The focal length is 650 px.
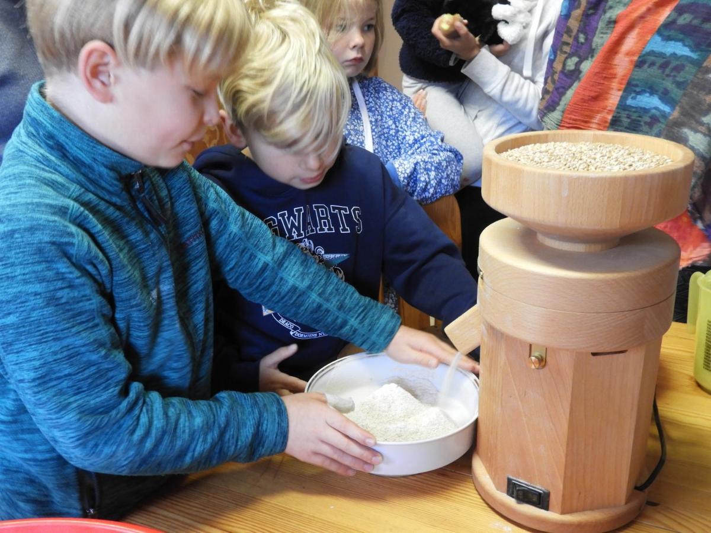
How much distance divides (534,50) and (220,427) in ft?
5.21

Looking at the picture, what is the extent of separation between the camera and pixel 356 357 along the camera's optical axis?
939mm

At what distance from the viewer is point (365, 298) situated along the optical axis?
962 mm

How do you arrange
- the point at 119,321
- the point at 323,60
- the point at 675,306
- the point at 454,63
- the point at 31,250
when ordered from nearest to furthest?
1. the point at 31,250
2. the point at 119,321
3. the point at 323,60
4. the point at 675,306
5. the point at 454,63

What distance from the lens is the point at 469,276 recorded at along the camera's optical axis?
44.2 inches

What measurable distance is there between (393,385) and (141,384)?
1.15 feet

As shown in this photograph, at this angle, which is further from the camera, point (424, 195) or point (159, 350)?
point (424, 195)

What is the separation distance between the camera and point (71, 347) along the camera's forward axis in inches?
23.8

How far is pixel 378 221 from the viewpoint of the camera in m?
1.15

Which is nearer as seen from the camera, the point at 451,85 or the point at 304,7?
the point at 304,7

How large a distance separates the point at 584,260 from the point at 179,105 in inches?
16.8

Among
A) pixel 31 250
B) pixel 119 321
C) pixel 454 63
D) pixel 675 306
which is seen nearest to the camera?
pixel 31 250

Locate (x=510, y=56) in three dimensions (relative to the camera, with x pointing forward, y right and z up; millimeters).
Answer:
(1933, 461, 625)

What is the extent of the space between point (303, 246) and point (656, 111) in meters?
0.85

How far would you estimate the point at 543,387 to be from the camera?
2.10ft

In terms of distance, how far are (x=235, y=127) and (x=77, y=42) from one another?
15.4 inches

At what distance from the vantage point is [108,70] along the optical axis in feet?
2.06

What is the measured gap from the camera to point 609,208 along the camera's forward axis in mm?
540

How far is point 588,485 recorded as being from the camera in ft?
2.21

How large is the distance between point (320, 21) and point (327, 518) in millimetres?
923

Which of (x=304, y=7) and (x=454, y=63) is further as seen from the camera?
(x=454, y=63)

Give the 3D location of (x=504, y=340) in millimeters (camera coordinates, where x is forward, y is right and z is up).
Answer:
(659, 151, -75)

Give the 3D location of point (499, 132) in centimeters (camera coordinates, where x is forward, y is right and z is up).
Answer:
(194, 43, 40)
